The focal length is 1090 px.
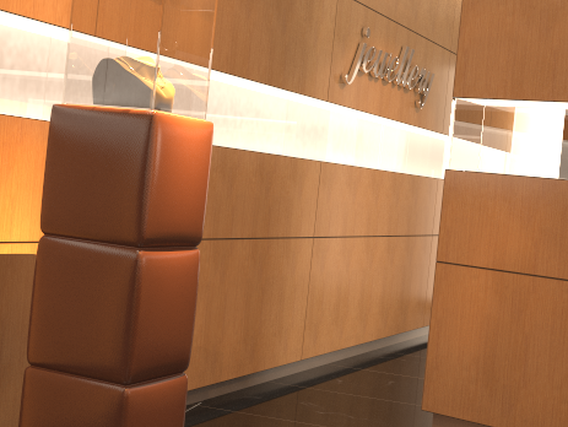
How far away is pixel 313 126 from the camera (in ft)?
23.5

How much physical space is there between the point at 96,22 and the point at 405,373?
4.67 m

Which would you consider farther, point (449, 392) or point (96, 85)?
point (449, 392)

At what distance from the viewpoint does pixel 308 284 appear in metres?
7.36

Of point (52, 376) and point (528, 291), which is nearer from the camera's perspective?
point (52, 376)

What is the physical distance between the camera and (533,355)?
19.0ft

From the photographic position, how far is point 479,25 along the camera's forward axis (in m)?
6.02

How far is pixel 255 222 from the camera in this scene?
6.51m

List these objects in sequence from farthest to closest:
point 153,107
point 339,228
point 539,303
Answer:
point 339,228, point 539,303, point 153,107

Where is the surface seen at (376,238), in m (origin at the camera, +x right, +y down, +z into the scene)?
(0.71, 0.19, 8.52)

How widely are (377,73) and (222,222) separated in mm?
2448

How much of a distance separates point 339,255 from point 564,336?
2386 millimetres

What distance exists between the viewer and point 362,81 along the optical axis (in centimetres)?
789

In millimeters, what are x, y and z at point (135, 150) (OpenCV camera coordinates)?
(-525, -223, 3819)

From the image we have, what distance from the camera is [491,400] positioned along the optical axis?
5.92 m

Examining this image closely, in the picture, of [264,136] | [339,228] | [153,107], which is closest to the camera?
[153,107]

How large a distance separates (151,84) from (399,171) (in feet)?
17.2

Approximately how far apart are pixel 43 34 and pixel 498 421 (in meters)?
3.17

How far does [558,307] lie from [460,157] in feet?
3.18

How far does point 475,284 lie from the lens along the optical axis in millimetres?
5993

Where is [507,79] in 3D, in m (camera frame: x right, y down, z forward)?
(1.20, -0.73, 5.92)

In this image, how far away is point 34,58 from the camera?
4423 millimetres

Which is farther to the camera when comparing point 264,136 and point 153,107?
point 264,136
